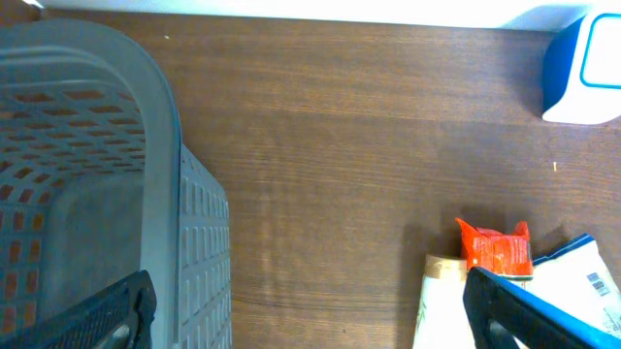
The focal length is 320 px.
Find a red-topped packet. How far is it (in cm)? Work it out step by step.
Position in the image: (497, 251)
Endpoints: (462, 247), (530, 251)
Apparent span = √((530 - 462)² + (251 - 247)²) = 68 px
True span ≈ 7.9 cm
Distance from the camera = focal length × true span / apparent span = 320 × 7.9 / 68 = 37.2 cm
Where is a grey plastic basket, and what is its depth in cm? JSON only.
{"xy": [114, 205], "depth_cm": 43.1}
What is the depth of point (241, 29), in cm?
48.0
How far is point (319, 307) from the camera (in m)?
0.41
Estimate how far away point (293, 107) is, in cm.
45.7
